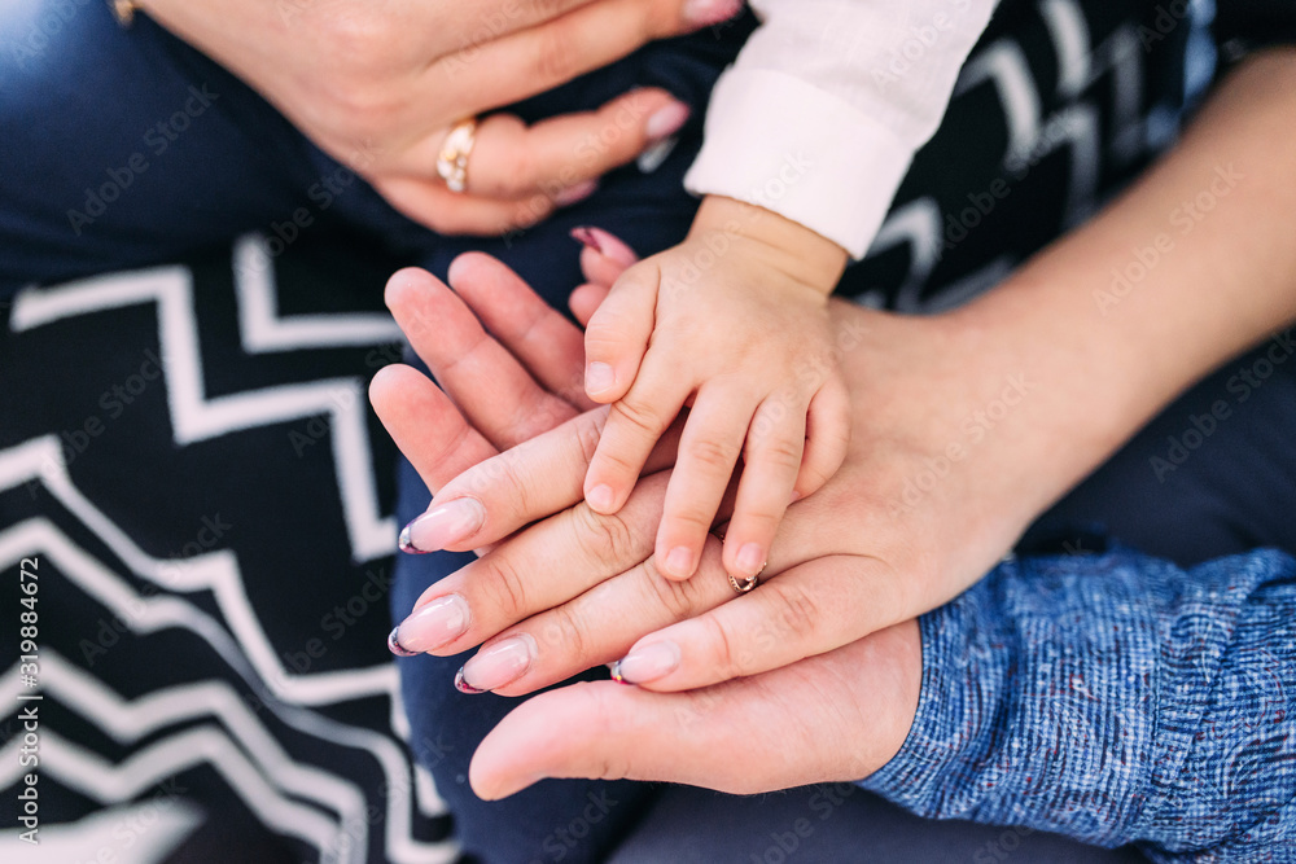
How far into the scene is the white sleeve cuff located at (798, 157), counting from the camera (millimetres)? 264 millimetres
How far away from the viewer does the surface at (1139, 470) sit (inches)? 12.0 inches
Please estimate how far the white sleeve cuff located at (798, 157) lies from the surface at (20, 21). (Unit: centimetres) 22.6 centimetres
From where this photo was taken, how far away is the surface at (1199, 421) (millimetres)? 306 millimetres
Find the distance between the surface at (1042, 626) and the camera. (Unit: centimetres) 25.3 centimetres
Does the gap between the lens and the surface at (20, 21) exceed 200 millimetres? yep
